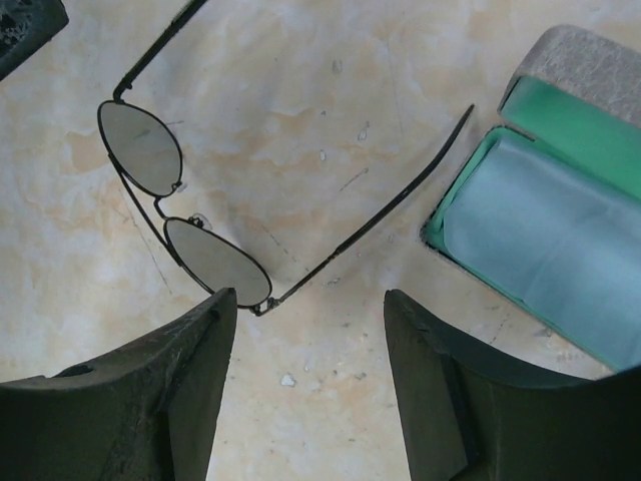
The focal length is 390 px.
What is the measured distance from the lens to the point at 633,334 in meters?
0.171

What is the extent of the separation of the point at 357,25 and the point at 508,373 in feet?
0.632

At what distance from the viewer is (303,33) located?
21.3 centimetres

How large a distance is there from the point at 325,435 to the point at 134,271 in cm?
15.7

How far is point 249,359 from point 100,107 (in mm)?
158

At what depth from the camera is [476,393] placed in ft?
0.216

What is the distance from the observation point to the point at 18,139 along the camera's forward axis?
11.00 inches

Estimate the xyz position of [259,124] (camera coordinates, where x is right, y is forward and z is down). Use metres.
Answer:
(-0.034, 0.223, -0.068)

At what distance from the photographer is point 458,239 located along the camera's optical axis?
0.598 ft

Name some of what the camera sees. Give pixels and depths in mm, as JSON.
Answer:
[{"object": "smooth cloth", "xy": [551, 241], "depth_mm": 178}, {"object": "case", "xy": [591, 65], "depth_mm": 104}, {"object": "sunglasses", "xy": [212, 259], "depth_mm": 199}]

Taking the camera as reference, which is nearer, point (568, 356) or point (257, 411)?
point (568, 356)

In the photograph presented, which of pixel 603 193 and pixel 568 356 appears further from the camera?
pixel 568 356

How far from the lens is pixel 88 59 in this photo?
25.7cm

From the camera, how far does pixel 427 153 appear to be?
19.7 centimetres

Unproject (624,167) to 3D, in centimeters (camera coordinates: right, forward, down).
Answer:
(10.5, 13.4, -2.6)

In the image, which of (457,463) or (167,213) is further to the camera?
(167,213)

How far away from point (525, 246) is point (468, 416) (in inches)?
5.31

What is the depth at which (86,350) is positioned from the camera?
0.890 ft
